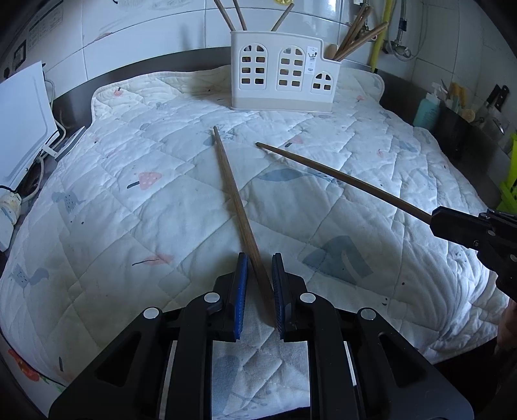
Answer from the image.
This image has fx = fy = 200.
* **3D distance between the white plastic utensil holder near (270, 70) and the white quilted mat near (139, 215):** 0.280 m
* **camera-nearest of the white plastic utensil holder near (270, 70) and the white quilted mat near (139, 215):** The white quilted mat
